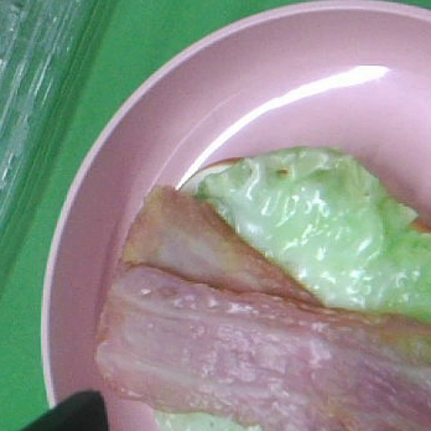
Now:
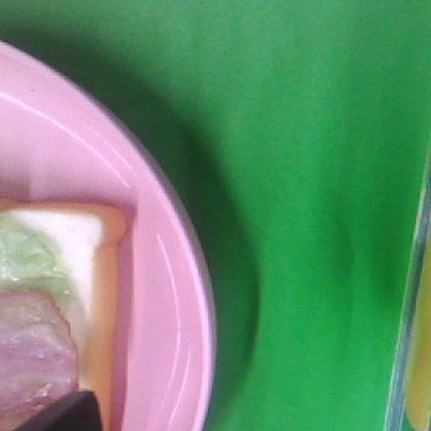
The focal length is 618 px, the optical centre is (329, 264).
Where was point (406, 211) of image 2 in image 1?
out of view
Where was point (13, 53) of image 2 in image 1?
out of view
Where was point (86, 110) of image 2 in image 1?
out of view
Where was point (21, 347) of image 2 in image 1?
[405, 386]
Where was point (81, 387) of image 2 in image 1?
out of view
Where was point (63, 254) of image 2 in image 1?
out of view
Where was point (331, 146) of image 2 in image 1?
out of view
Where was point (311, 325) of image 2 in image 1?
out of view
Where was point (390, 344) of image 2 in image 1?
out of view
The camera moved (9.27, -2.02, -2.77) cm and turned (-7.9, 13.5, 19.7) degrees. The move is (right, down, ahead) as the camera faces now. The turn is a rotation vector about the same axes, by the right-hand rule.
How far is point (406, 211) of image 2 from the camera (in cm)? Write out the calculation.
In image 1: out of view, so can't triangulate
Depth by eye ≈ 22.9 cm
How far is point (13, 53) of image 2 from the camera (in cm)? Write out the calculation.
In image 1: out of view, so can't triangulate
Depth by eye ≈ 20.5 cm
